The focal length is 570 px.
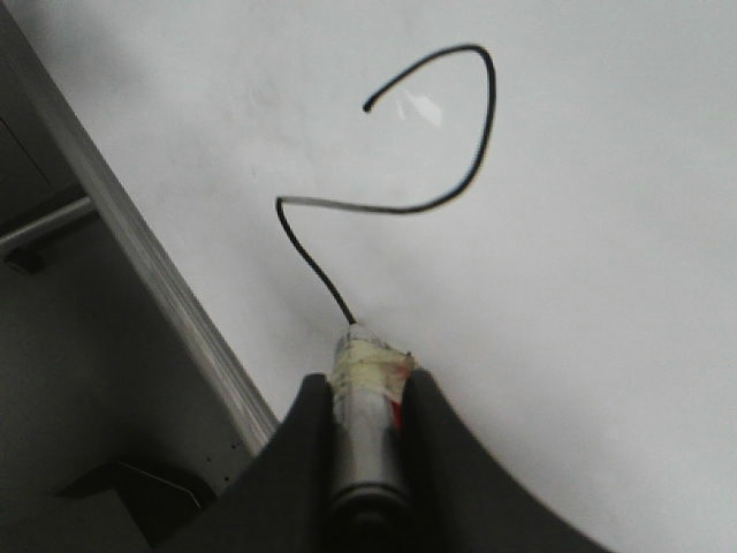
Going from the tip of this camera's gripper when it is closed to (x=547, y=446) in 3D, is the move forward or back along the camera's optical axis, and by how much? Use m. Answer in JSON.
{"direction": "forward", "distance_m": 0.065}

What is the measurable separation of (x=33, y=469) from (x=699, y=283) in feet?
3.953

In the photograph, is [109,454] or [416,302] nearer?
[416,302]

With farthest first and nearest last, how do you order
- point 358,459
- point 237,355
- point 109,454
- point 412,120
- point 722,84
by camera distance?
point 109,454 → point 237,355 → point 412,120 → point 722,84 → point 358,459

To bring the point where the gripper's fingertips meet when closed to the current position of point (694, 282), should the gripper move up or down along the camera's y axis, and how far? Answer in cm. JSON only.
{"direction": "up", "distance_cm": 2.7}

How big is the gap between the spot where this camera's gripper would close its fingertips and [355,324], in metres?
0.102

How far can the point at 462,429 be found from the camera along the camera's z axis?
3.52 inches

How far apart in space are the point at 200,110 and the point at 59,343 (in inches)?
38.32

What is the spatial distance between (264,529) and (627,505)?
0.474 ft

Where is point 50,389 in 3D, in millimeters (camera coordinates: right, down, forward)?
(-586, 236, 1065)

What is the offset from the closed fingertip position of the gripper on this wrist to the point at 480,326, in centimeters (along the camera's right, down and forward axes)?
(3.6, -1.1, 7.5)

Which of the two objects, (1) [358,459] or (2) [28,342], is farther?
(2) [28,342]

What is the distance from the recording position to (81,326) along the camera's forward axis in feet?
3.455

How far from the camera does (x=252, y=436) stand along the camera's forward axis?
0.242 m

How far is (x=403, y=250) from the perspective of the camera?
0.677 feet

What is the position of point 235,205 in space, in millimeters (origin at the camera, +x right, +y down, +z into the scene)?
(-57, -25, 250)

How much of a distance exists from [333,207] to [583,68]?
0.328ft

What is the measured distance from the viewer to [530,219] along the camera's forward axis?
18.1 cm

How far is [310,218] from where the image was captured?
8.99 inches

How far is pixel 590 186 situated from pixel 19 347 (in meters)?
1.193

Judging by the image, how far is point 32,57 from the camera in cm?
32.6

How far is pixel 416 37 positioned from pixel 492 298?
0.096m

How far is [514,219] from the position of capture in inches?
7.24

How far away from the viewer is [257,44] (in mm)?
240

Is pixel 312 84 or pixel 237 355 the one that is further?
pixel 237 355

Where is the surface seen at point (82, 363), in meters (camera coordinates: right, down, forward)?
(-0.517, 0.183, 1.047)

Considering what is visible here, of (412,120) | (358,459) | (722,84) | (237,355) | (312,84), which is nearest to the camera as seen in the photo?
(358,459)
